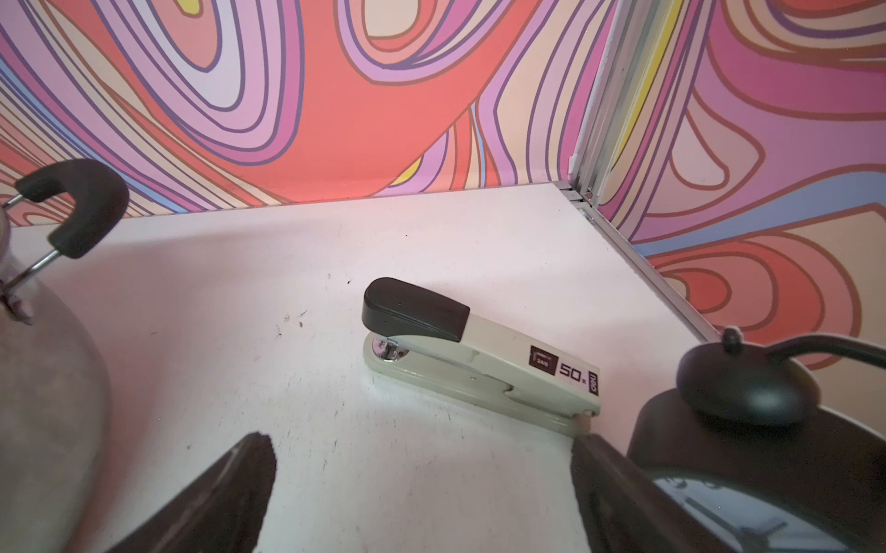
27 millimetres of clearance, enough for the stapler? no
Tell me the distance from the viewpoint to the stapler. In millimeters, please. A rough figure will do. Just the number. 186
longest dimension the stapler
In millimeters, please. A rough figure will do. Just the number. 149
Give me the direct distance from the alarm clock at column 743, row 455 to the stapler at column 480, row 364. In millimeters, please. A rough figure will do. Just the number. 112
